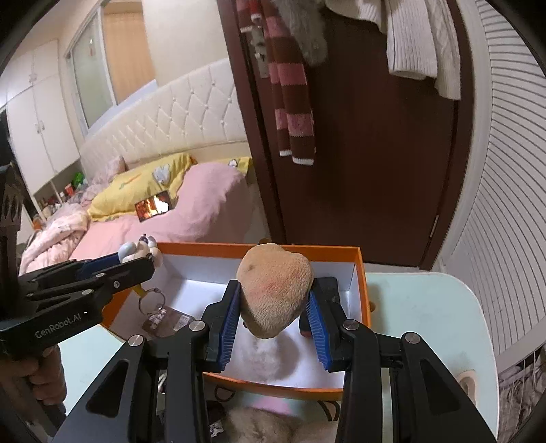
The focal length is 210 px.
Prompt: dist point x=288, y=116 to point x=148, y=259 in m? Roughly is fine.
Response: 0.54 m

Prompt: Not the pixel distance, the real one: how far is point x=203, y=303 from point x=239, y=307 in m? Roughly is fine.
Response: 0.15 m

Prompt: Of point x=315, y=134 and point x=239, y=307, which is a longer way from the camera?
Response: Point x=315, y=134

